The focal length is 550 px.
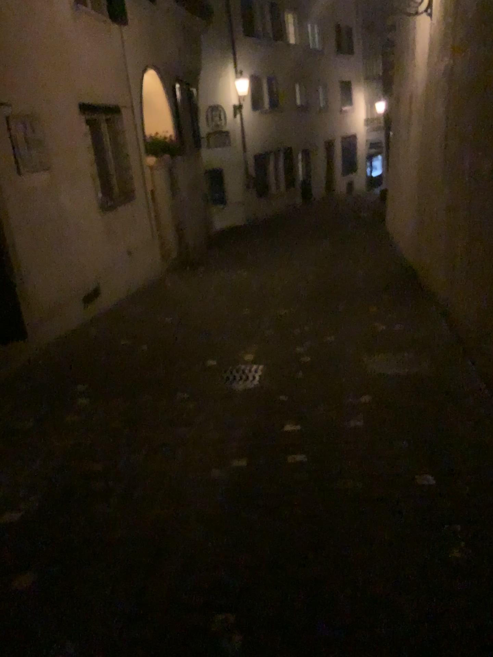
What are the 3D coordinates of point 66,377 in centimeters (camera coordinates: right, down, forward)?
(-154, 48, 476)

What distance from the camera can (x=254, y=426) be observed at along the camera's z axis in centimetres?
359

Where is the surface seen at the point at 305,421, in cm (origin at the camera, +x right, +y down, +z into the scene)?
(39, 65, 358)

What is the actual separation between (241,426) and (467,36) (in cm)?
346

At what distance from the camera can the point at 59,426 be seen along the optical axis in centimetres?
375

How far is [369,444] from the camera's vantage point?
315cm

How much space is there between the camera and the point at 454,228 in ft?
15.6

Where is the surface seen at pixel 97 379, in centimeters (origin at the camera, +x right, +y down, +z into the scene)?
(-125, 49, 464)

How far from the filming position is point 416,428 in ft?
10.8

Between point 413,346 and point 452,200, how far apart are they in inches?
51.8

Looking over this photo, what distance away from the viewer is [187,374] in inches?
183

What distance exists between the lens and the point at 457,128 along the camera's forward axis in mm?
4551

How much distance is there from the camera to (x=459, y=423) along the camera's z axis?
327 centimetres

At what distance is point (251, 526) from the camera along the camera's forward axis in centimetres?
249
